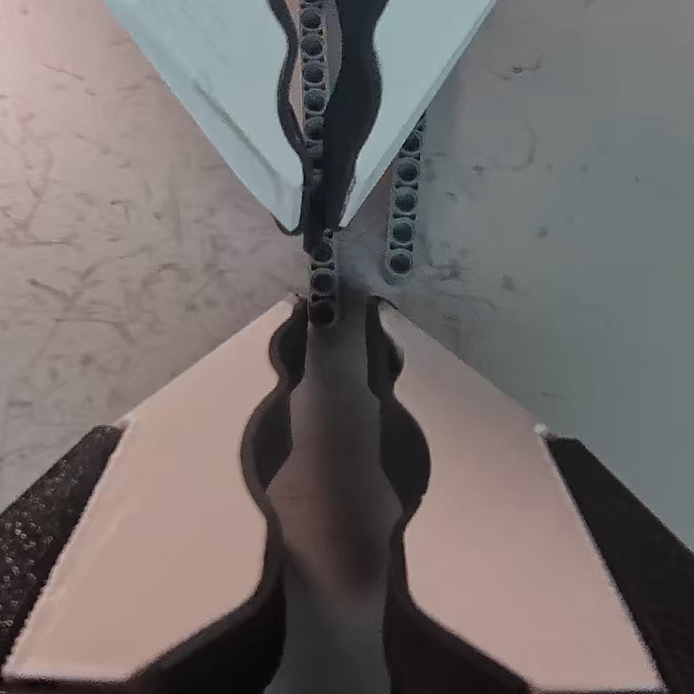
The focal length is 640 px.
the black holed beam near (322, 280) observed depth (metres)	0.16
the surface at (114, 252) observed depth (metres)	0.16
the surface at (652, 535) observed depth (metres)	0.08
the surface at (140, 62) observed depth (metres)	0.18
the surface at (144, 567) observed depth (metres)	0.07
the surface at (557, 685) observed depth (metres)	0.06
